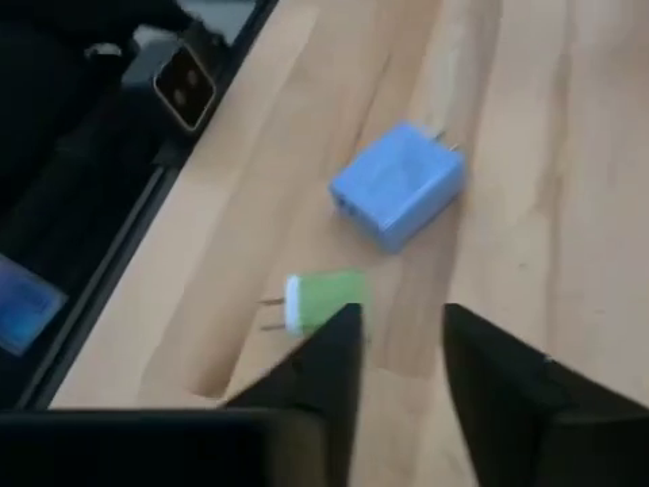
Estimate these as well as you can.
1. I'd like the distance from the camera to the spot at pixel 482,89.
~26.6 centimeters
2. I'd like the distance from the camera to the spot at pixel 296,39.
~34.1 centimeters
3. I'd like the distance from the camera to the spot at pixel 26,157.
~49.9 centimeters
4. I'd like the distance from the camera to the spot at pixel 185,122.
~28.9 centimeters
5. I'd like the distance from the camera to the spot at pixel 131,384.
~22.4 centimeters
6. I'd like the distance from the camera to the spot at pixel 626,42.
~25.6 centimeters
7. Estimate the distance from the camera to the spot at pixel 607,361.
~17.1 centimeters
8. How far is the spot at pixel 482,89 located from the spot at pixel 26,157?
~48.0 centimeters
